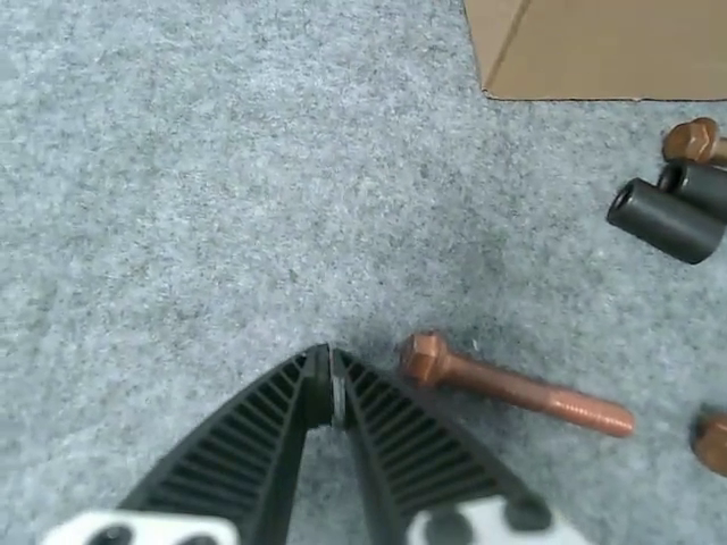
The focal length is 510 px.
In this picture, how far from the camera is the sleeve at (x=665, y=219)? (Unit: mm)
Somewhere near 180 millimetres.
Between the surface at (x=552, y=64) and the loose bolt at (x=511, y=387), which is nearer the lens?
The nearer one is the loose bolt at (x=511, y=387).
distance from camera to the surface at (x=615, y=235)? (Unit: mm)
Estimated at 193 millimetres.
Which object, the surface at (x=424, y=474) or the surface at (x=122, y=283), has more distance to the camera?
The surface at (x=122, y=283).
Please determine how far apart the sleeve at (x=665, y=219) and the loose bolt at (x=511, y=387) are. (Unit: mm)
Around 84 millimetres, point to point.
